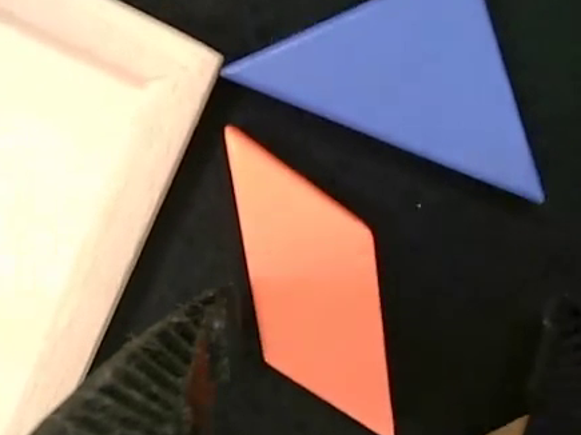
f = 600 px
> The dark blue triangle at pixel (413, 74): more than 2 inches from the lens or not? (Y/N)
Y
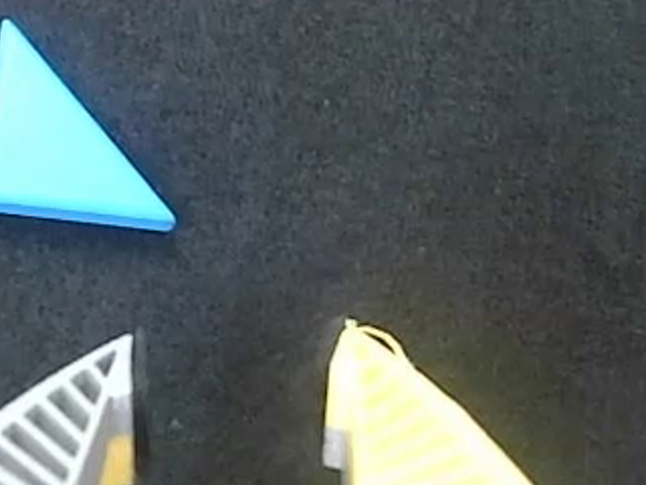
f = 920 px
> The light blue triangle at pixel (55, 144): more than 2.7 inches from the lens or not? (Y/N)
Y
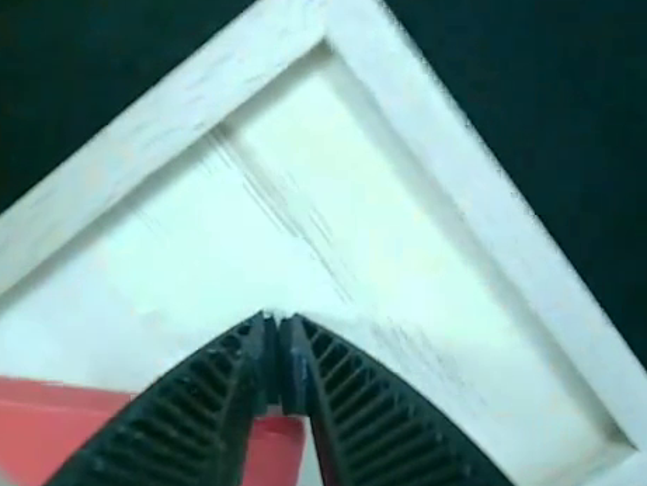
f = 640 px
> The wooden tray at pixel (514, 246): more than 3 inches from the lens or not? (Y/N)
Y
